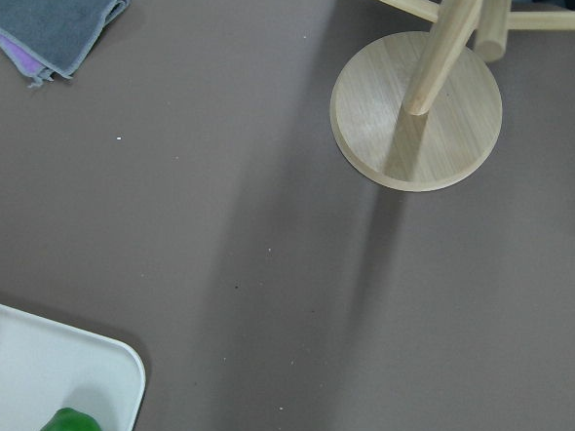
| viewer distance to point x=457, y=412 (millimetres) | 365 |
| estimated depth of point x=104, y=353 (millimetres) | 392 |
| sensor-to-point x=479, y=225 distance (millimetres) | 392 |
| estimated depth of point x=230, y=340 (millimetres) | 390 |
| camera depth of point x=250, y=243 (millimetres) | 404 |
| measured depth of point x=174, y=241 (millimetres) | 410 |
